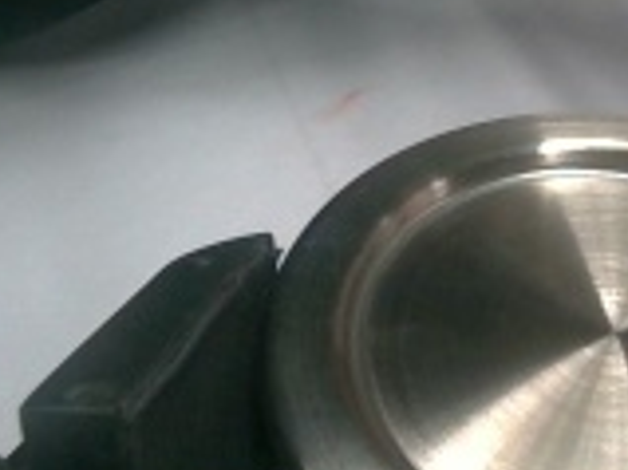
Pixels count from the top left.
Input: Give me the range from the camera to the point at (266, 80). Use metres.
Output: 0.21 metres
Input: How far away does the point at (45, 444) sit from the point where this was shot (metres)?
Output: 0.07 metres
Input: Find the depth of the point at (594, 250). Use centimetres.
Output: 8 centimetres
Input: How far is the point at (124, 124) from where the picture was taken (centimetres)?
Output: 21 centimetres
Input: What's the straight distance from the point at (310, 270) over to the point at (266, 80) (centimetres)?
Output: 13 centimetres
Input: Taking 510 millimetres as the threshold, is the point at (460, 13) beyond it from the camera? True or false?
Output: False
